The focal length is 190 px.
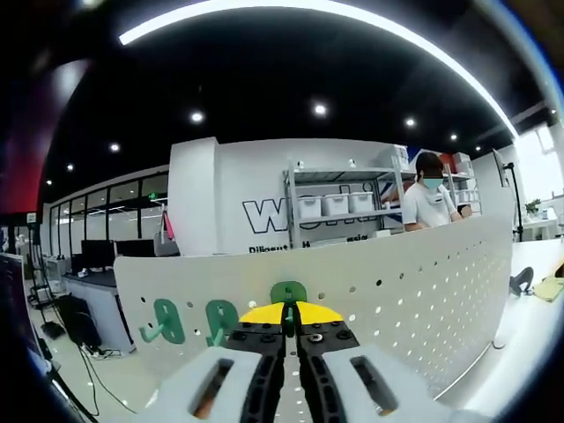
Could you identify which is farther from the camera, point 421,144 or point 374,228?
point 421,144

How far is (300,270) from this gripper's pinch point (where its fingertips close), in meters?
0.018

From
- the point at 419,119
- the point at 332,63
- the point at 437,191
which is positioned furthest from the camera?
the point at 419,119

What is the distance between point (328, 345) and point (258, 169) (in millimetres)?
2737

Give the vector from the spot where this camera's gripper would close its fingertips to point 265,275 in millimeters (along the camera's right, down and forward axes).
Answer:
(-13, -8, 3)

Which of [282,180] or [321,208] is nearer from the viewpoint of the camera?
[321,208]

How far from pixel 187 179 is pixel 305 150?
71.17 inches

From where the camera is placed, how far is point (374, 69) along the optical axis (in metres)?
1.691

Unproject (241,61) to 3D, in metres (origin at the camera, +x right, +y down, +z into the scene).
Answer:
(-0.542, -1.858, 1.620)

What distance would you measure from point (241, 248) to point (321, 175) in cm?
145.6

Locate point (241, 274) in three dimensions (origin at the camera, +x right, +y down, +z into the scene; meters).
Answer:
(-0.032, 0.042, 0.126)

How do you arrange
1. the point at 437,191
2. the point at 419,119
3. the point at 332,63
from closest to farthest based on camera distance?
the point at 437,191
the point at 332,63
the point at 419,119

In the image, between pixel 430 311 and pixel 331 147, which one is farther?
pixel 331 147

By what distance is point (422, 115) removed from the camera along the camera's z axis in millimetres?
2468

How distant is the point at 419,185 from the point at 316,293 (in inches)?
63.05

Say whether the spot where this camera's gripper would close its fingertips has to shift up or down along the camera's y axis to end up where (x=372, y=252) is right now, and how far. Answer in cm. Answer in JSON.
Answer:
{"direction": "up", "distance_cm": 2.1}

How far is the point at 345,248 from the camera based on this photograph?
0.441ft

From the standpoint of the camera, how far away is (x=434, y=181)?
3.802ft

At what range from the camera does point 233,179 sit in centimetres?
260.2

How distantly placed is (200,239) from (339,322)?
94.22 inches

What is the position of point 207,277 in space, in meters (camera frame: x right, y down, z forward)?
(-0.059, 0.045, 0.124)

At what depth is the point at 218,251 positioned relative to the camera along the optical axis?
2224 mm

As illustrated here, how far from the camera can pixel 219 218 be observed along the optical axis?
95.98 inches

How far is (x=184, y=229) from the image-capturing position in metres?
2.161

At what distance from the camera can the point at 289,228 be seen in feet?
8.436

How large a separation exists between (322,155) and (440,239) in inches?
112.77

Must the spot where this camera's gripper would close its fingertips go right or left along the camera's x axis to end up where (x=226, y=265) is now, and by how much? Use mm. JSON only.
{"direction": "left", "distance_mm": 41}
